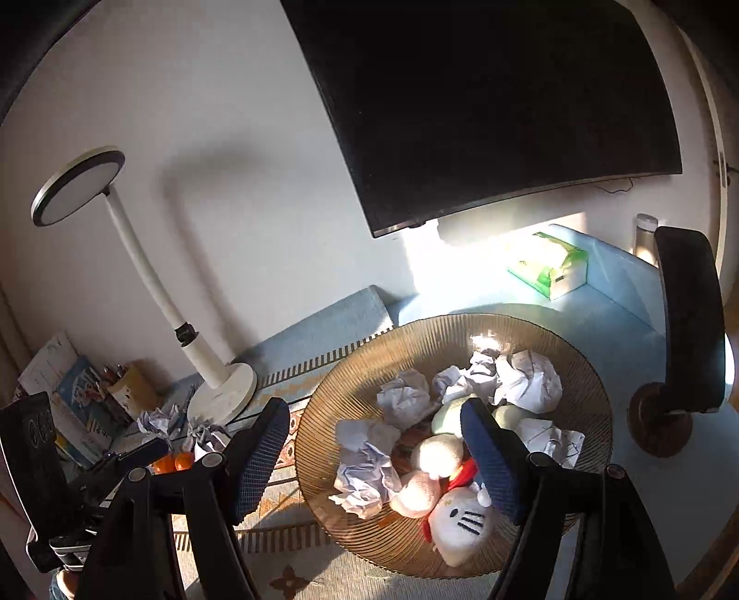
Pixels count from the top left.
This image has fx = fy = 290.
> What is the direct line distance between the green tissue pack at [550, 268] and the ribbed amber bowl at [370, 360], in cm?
29.3 centimeters
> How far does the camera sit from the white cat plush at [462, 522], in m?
0.140 meters
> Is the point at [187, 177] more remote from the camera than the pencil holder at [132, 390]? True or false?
false
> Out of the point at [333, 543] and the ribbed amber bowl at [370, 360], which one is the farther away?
the ribbed amber bowl at [370, 360]
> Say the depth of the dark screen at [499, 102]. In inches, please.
10.8 inches
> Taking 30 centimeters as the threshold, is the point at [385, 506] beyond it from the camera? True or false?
false
